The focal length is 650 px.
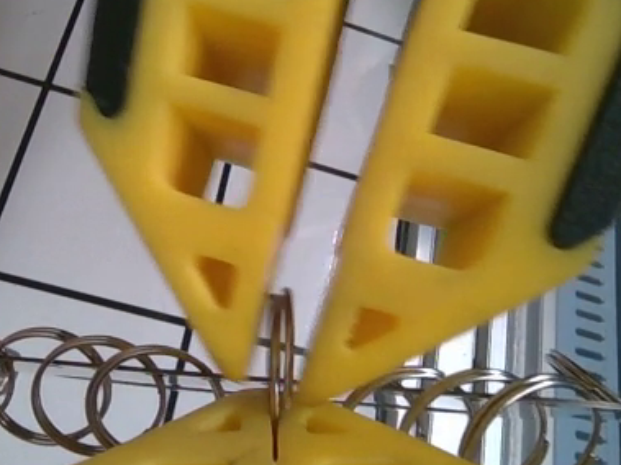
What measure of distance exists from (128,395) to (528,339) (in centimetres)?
21.4

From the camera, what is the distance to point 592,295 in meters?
0.389

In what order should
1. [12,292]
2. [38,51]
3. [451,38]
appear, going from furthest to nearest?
1. [38,51]
2. [12,292]
3. [451,38]

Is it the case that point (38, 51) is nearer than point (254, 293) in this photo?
No

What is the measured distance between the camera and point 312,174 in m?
0.352

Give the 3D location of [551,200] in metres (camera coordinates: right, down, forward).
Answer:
(0.026, -0.004, 0.071)

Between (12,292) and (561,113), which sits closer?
(561,113)

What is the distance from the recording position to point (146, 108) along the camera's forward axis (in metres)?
0.072

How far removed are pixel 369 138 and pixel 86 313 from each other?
0.182 meters

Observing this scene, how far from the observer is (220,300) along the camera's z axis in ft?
0.254

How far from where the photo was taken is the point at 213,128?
0.256 ft

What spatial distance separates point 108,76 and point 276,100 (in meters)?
0.019

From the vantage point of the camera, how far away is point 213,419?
0.271 ft

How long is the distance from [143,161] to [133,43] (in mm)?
13

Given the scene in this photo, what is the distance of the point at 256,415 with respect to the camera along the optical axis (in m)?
0.084

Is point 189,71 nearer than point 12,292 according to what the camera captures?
Yes

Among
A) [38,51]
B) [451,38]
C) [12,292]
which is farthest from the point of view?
[38,51]

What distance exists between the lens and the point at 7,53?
1.031 ft

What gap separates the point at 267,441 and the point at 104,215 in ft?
0.824

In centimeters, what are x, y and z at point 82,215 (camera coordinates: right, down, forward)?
(-10.9, -0.8, 30.4)

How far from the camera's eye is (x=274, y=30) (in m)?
0.070

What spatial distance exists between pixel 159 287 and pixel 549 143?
0.258 meters

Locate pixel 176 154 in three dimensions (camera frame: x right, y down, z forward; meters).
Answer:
(-0.017, -0.010, 0.078)
